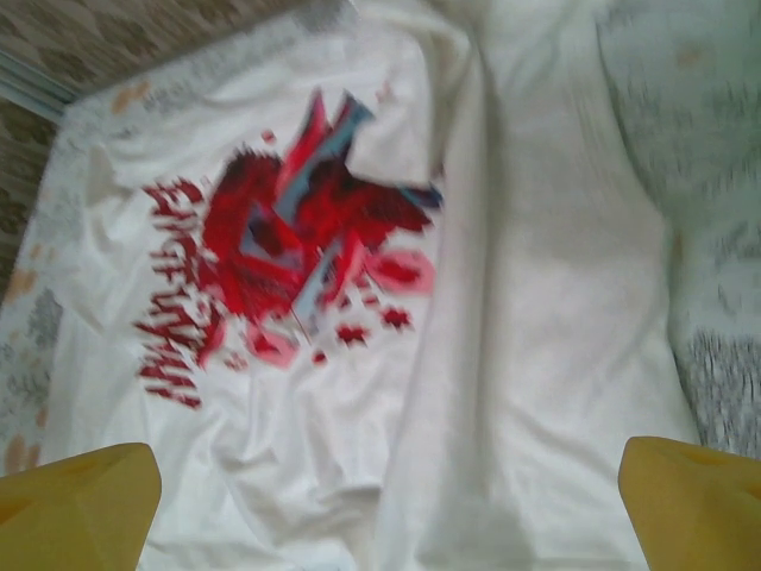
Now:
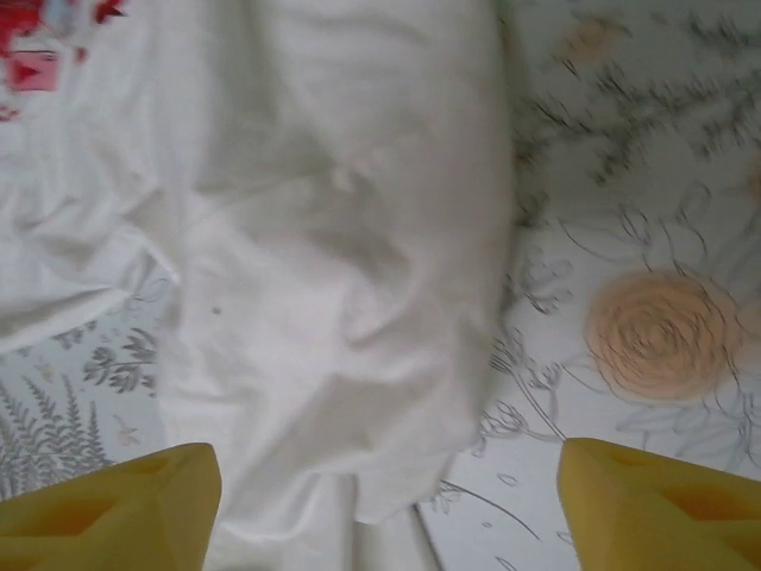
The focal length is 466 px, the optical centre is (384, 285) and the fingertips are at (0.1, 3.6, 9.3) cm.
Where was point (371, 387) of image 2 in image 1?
out of view
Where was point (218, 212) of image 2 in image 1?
out of view
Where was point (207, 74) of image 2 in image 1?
[444, 457]
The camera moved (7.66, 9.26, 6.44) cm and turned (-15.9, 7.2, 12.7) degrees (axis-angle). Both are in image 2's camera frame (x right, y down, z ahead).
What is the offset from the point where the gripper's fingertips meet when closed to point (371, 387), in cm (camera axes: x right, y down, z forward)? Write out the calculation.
In image 1: out of view, so can't triangulate
Estimated depth ≈ 18.0 cm
Right of the camera = (x - centre x) * depth / focal length = (371 - 384) * 18.0 / 466 = -0.5 cm
Down from the camera = (y - centre y) * depth / focal length = (387 - 285) * 18.0 / 466 = 3.9 cm
From the fingertips = (right, down, depth) - fingertips = (-0.5, 3.9, 18.0) - (0.1, 3.6, 9.3) = (-0.6, 0.3, 8.7) cm
Is that point where the fingertips would close? no
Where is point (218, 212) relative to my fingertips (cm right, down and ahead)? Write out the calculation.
In image 1: out of view, so can't triangulate
Estimated depth ≈ 16.8 cm
Right of the camera = (x - centre x) * depth / focal length = (218 - 384) * 16.8 / 466 = -6.0 cm
Down from the camera = (y - centre y) * depth / focal length = (212 - 285) * 16.8 / 466 = -2.6 cm
From the fingertips = (right, down, depth) - fingertips = (-6.0, -2.6, 16.8) - (0.1, 3.6, 9.3) = (-6.1, -6.2, 7.5) cm
Is that point where the fingertips would close? no
